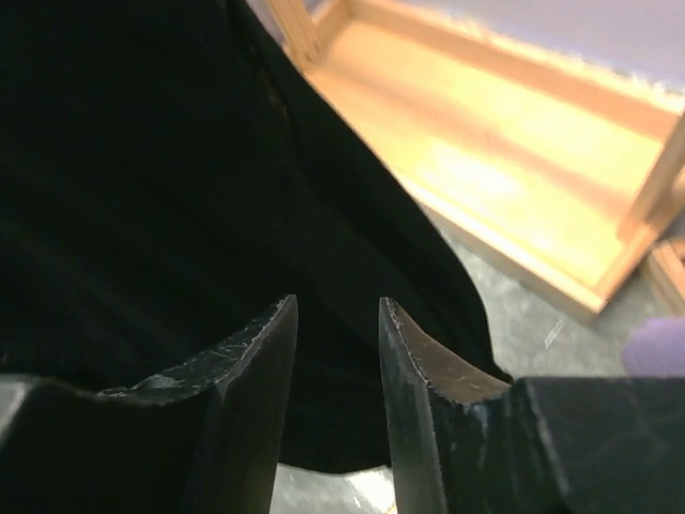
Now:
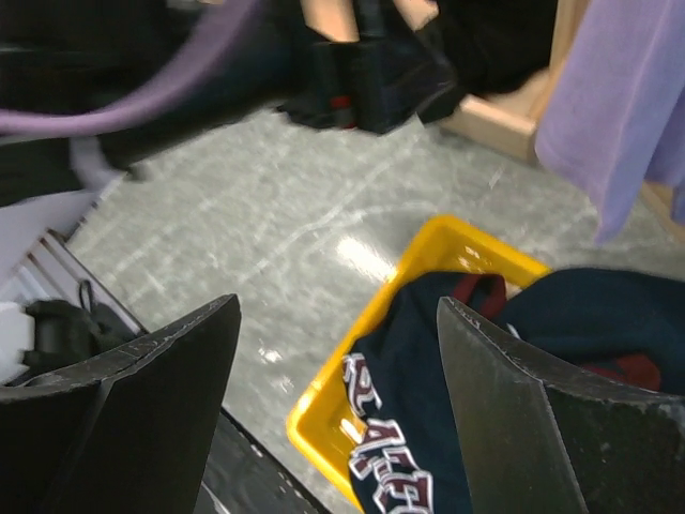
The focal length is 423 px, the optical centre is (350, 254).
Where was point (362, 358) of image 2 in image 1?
out of view
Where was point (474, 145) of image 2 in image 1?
[531, 293]
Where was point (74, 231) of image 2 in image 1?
hidden
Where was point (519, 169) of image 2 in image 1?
[579, 330]
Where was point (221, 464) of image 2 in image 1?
out of view
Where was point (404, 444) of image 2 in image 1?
out of view
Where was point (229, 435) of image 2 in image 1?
out of view
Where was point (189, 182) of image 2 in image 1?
hidden
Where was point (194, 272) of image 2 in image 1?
hidden
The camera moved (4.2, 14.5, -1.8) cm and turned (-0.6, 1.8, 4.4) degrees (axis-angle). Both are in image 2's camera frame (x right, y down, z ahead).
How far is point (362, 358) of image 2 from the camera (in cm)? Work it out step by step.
Match in image 1: out of view, so can't triangulate
Depth ≈ 34.5 cm
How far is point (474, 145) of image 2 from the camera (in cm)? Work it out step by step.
Match in image 1: (531, 293)
Lens distortion: small
With the camera's turn undone = (531, 293) rotated by (0.6, -1.8, -4.4) degrees = (518, 275)
Parallax in y = 275 − 145 = 130 px
Pixels from centre = 275 − 254 = 21 px
Depth = (focal length × move down − pixels from centre × move ahead) / parallax = (423 × 14.5 − 21 × (-1.8)) / 130 = (6133.5 − (-37.8)) / 130 = 6171.3 / 130 = 47.5 cm
